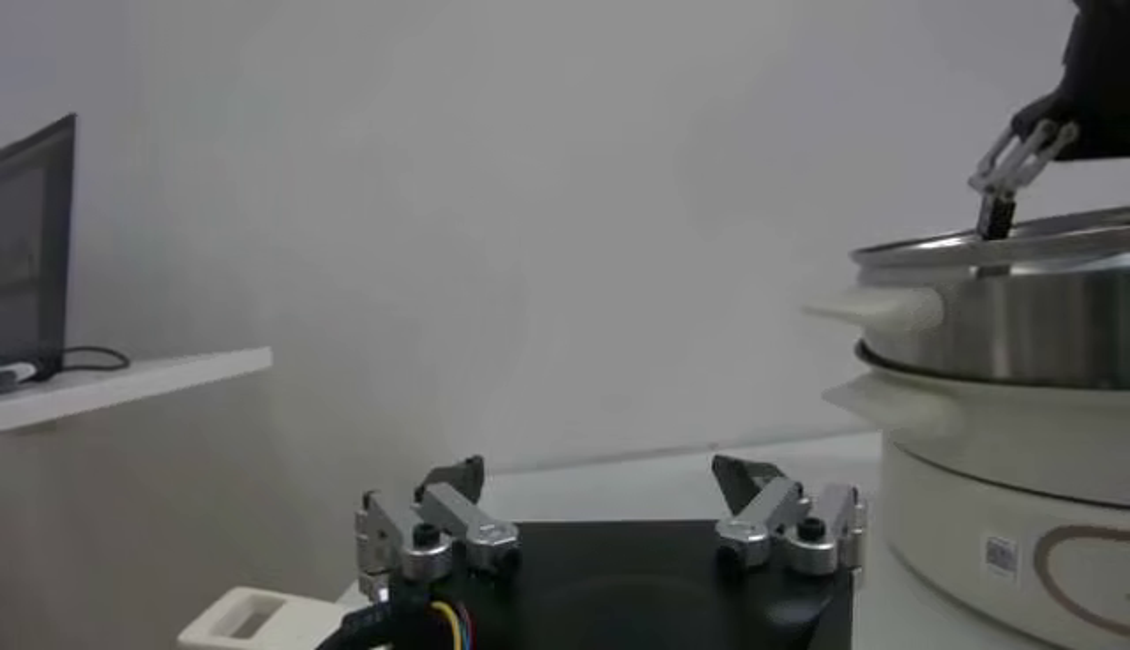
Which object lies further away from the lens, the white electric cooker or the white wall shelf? The white wall shelf.
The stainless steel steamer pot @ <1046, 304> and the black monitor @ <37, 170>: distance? 0.808 m.
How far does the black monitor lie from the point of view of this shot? 0.564 m.
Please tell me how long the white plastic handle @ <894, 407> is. 0.076 m.
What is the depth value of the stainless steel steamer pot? 0.265 m.
